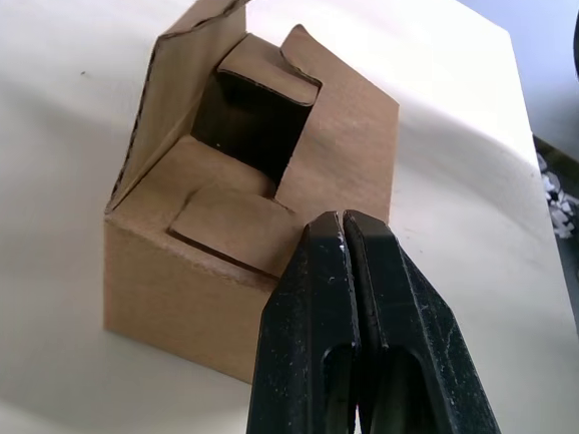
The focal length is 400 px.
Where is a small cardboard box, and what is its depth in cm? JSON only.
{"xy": [199, 258], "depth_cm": 8.4}
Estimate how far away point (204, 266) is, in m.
0.084
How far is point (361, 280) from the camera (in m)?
0.070
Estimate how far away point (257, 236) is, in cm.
9.2
